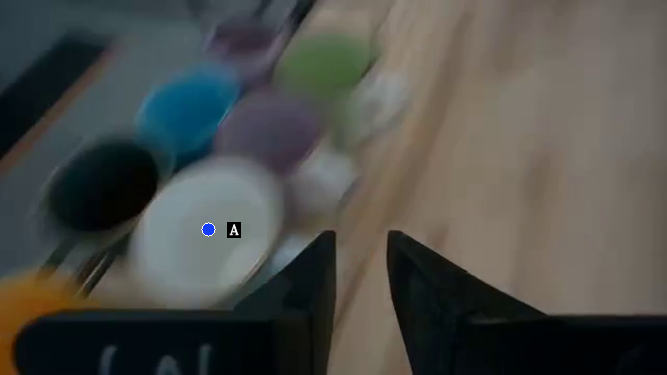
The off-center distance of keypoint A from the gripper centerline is 3 inches to the left.
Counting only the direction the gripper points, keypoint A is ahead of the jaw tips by 3 inches.
